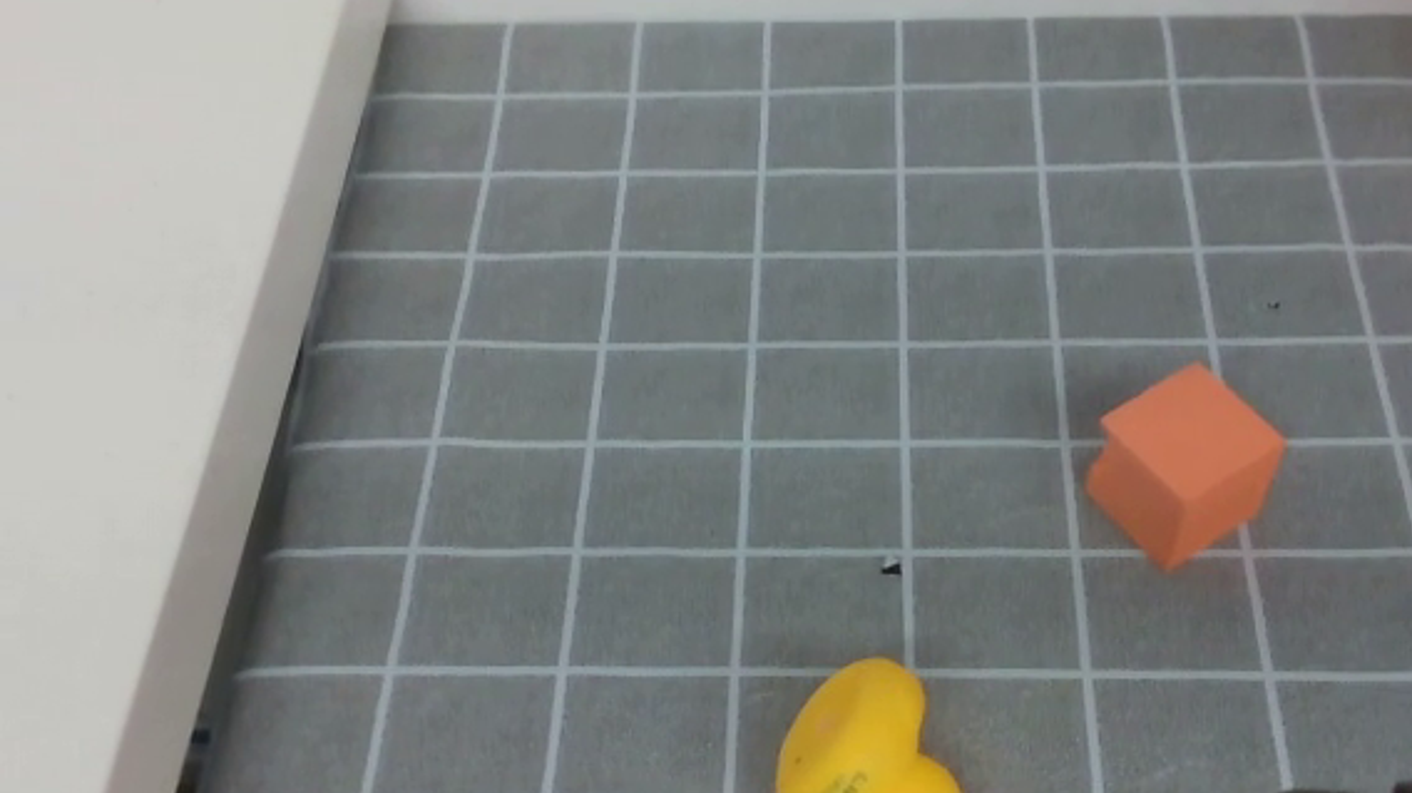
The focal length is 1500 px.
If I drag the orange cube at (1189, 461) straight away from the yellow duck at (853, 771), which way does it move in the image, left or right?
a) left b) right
b

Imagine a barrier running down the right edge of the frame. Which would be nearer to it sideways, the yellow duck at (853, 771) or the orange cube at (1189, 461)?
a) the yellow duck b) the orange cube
b

